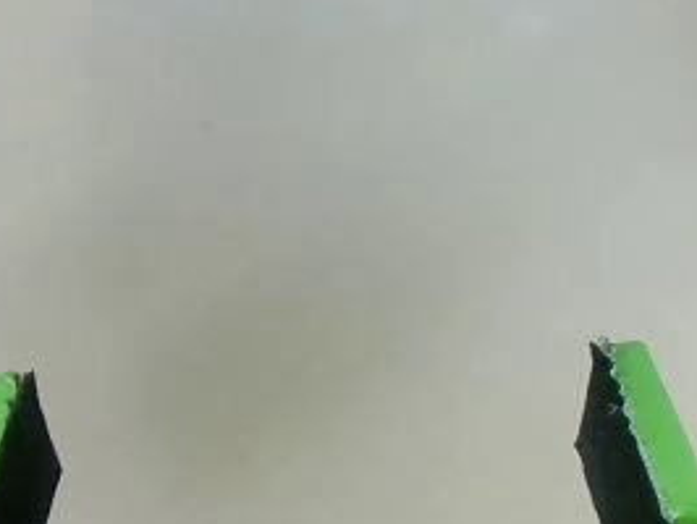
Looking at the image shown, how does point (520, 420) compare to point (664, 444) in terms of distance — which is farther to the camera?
point (520, 420)

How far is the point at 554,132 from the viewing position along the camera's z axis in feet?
1.100

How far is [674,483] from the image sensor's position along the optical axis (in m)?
0.107

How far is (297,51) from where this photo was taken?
324 millimetres

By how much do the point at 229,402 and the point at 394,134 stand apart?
116 mm

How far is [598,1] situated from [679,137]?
0.195ft

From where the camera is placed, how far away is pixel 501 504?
1.201 ft

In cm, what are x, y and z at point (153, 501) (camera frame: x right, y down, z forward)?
(-7.5, 9.5, 35.9)

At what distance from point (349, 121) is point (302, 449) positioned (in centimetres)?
12.4

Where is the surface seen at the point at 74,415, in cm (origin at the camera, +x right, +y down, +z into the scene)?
(-10.3, 6.0, 34.9)

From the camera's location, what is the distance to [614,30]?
328 mm

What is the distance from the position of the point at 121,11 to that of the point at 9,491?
0.236 metres

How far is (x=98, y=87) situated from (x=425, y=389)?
6.40 inches

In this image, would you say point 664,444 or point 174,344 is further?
point 174,344

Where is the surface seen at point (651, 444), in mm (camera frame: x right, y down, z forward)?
(37, 23, 113)

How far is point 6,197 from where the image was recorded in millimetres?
330

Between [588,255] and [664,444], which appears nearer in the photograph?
[664,444]

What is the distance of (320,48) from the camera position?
325 millimetres

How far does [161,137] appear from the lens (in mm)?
328

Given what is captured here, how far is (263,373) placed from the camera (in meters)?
0.349

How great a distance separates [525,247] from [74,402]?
0.582ft
